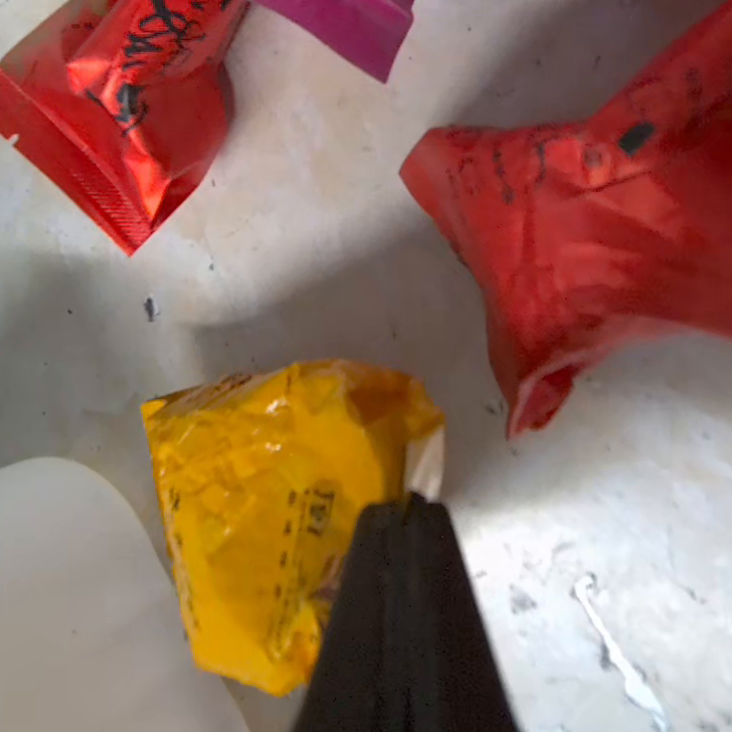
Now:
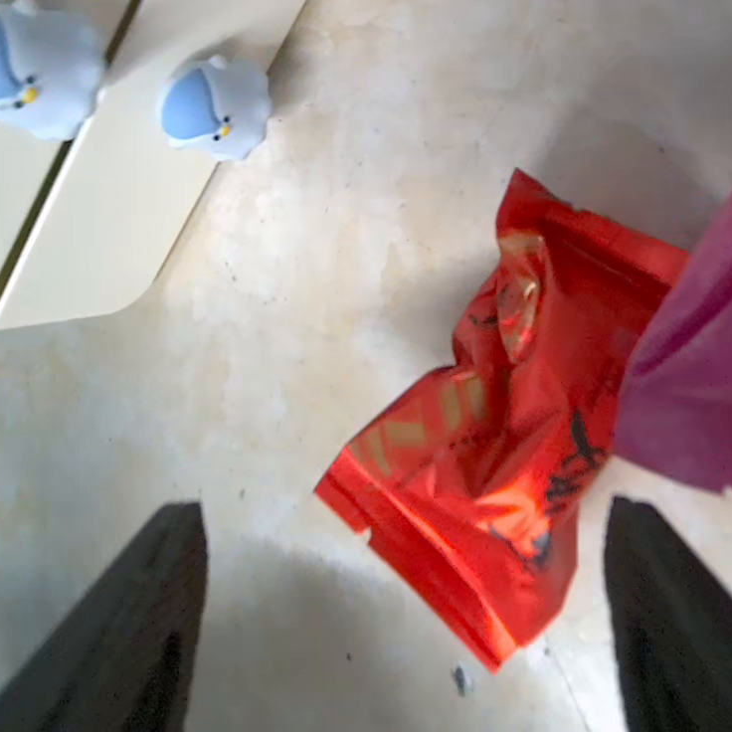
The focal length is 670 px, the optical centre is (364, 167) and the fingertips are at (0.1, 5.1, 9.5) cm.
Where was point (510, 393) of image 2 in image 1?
out of view
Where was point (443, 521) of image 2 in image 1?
[62, 105]
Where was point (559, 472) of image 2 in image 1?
[135, 30]
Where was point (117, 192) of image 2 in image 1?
out of view
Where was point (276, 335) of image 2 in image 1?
[10, 33]
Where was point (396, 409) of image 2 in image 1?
[41, 25]
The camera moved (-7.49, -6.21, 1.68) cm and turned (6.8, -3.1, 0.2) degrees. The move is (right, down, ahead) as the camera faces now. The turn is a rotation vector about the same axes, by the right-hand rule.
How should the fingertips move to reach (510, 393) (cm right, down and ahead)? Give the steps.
In image 1: out of view, so can't triangulate
Depth by eye ~ 14.1 cm
Right of the camera ~ 3.1 cm
Down from the camera ~ 4.5 cm
From the fingertips = (right, down, depth) - fingertips = (3.1, 4.5, 14.1) - (0.1, 5.1, 9.5) = (3.0, -0.6, 4.6) cm
Would closing now pinch that exact spot? no
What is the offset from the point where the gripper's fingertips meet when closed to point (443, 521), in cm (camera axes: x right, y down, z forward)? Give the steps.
In image 1: (62, 105)
Lens distortion: small
Corrected for the turn = (62, 105) rotated by (-6.8, 3.1, -0.2) degrees = (106, 186)
Parallax in x = 106 - 443 = -337 px
Pixels from centre = 106 - 364 = -258 px
Depth = (focal length * move right - pixels from centre * move ahead) / parallax = (670 * (-7.49) - (-258) * 1.68) / (-337) = (-5018.3 - (-433.44)) / (-337) = -4584.86 / (-337) = 13.6 cm
Right of the camera ~ 1.6 cm
Down from the camera ~ 6.7 cm
From the fingertips = (right, down, depth) - fingertips = (1.6, 6.7, 13.6) - (0.1, 5.1, 9.5) = (1.5, 1.6, 4.1) cm
Would closing now pinch that exact spot? no
